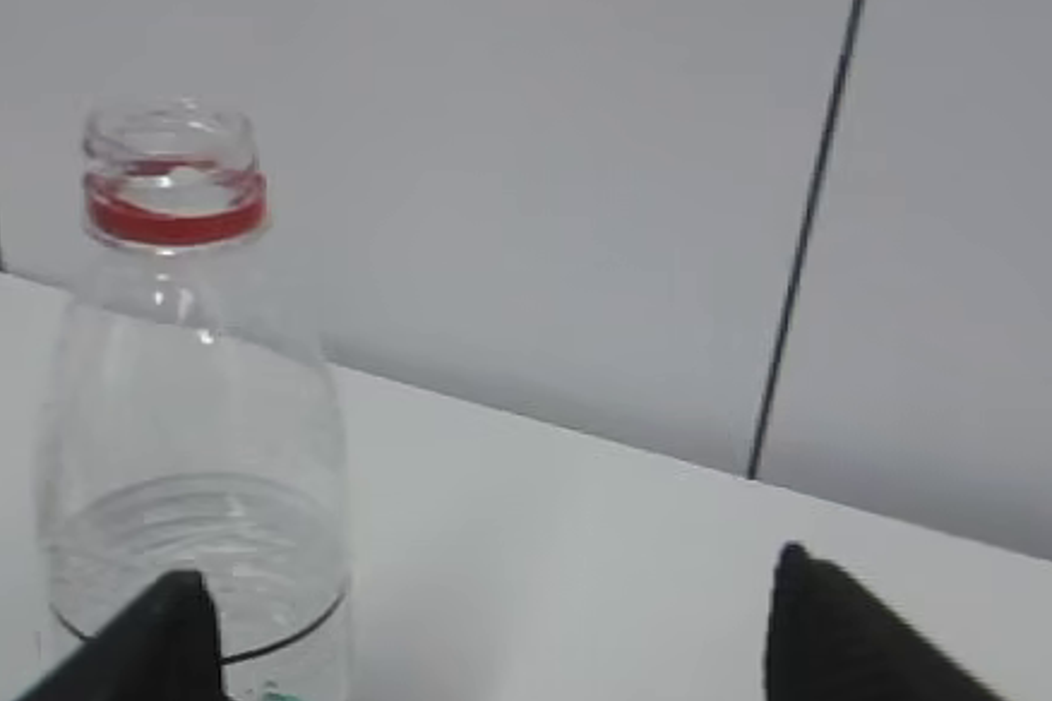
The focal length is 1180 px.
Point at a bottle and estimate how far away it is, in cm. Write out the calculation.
Position in the image: (190, 452)
Edges: (47, 564), (347, 551)
Size in the image = sqrt((347 - 47)^2 + (564 - 551)^2) = 300 px
Real size: about 6.2 cm
Distance from the camera = focal length * real size / size in the image = 1180 * 6.2 / 300 = 24.4 cm
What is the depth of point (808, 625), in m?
0.111
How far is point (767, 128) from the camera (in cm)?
46.6
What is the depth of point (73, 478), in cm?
23.1
